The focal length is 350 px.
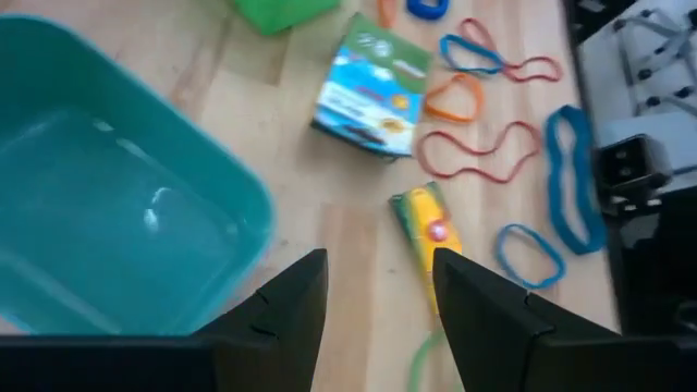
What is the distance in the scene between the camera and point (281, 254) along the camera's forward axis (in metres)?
0.22

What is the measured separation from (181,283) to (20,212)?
3.33 inches

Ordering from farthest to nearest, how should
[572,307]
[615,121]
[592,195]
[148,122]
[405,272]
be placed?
[615,121] > [592,195] > [572,307] > [405,272] > [148,122]

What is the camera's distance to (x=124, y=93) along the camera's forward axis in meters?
0.17

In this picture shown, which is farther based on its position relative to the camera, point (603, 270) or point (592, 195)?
point (592, 195)

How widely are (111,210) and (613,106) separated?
102.25 inches

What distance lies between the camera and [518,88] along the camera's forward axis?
35.6 centimetres

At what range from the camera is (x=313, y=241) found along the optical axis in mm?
226

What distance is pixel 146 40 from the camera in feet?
0.76

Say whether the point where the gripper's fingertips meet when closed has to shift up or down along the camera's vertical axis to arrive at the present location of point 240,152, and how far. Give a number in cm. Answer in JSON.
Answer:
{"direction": "up", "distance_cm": 4.9}

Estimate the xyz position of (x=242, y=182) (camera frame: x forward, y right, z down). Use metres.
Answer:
(0.171, -0.053, -0.008)

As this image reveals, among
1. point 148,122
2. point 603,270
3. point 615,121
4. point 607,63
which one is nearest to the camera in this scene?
point 148,122

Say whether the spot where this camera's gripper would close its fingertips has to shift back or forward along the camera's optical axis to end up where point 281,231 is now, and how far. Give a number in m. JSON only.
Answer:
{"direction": "forward", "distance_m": 0.111}

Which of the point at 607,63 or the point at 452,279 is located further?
the point at 607,63

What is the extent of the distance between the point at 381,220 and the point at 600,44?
9.206 ft

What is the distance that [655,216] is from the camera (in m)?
0.32

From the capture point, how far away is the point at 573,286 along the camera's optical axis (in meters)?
0.29

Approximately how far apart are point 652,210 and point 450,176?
20.3cm

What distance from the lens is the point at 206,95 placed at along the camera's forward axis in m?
0.23

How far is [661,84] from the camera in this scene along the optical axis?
2.23m

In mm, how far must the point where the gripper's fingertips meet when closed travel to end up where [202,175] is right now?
123

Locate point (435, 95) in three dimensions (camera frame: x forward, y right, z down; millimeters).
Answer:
(309, 73, -91)

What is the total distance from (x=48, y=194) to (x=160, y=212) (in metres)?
0.05

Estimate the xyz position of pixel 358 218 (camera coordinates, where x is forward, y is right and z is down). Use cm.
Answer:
(24.3, 0.5, 1.3)

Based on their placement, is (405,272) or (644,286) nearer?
(405,272)

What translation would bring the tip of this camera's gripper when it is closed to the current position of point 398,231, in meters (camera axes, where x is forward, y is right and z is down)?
(0.141, 0.023, 0.004)

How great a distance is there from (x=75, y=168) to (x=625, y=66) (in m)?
3.00
